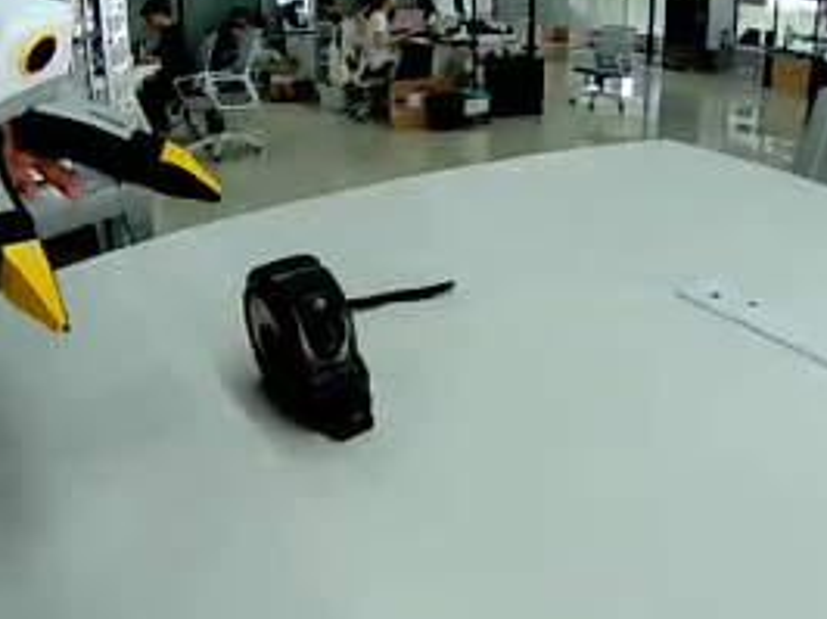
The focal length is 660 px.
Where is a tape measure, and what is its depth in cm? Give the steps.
Location: (312, 340)
Endpoints: (320, 434), (346, 296)
Size in pixels = sqrt((346 - 320)^2 + (434 - 296)^2) = 140 px
Real size: about 8.0 cm
Distance from the camera = focal length * real size / size in pixels = 660 * 8.0 / 140 = 37.7 cm
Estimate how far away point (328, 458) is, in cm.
35.7
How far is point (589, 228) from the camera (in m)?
0.678
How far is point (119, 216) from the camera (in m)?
1.031
